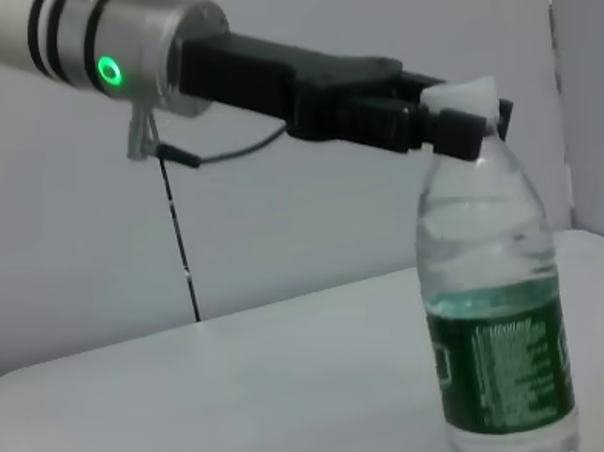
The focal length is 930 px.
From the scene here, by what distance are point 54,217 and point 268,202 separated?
19.6 cm

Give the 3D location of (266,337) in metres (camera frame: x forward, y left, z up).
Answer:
(0.817, 0.031, -0.098)

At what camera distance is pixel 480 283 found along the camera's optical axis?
0.396 m

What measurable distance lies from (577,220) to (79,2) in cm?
66.9

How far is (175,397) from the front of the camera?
728 millimetres

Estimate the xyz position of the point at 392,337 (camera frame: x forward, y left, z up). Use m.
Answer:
(0.766, -0.075, -0.092)

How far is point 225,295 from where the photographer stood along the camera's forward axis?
0.895 m

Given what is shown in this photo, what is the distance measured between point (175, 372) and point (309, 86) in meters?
0.438

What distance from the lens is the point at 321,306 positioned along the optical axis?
872 millimetres

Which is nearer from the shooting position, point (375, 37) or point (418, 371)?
point (418, 371)

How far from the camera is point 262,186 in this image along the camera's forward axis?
2.879 feet

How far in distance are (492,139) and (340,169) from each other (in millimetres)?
502

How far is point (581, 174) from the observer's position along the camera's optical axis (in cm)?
93.9

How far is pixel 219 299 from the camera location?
895 millimetres

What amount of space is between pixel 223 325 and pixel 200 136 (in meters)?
0.177

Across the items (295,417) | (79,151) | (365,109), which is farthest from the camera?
(79,151)

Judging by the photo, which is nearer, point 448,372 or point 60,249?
point 448,372

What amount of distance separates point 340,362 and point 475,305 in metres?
0.353

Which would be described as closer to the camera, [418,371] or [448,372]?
[448,372]

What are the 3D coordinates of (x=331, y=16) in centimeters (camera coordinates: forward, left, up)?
(85.6, -2.7, 19.2)

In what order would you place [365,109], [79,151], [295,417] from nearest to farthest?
[365,109]
[295,417]
[79,151]

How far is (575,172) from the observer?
951mm

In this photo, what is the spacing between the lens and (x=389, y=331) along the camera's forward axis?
78.3 cm
